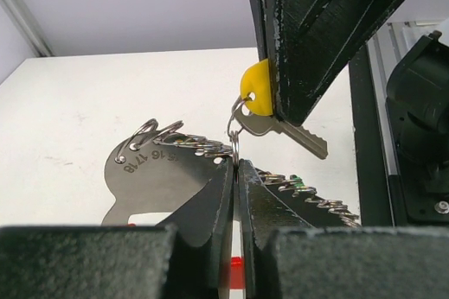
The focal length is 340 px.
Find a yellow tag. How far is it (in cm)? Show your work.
Location: (256, 79)
Edges: (253, 66), (257, 114)
Span in the image = √((257 − 253)² + (114 − 66)²) = 48 px
Real span ≈ 1.9 cm
Distance from the camera = focal length × real span ÷ span in the image = 340 × 1.9 ÷ 48 = 13.5 cm
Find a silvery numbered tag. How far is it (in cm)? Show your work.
Location: (156, 178)
Edges: (107, 185), (215, 157)
Span in the image = √((215 − 107)² + (185 − 157)²) = 112 px
Real span ≈ 4.6 cm
Distance from the camera = focal length × real span ÷ span in the image = 340 × 4.6 ÷ 112 = 14.0 cm
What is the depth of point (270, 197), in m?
0.099
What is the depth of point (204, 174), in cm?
14.6
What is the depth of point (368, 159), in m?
0.429
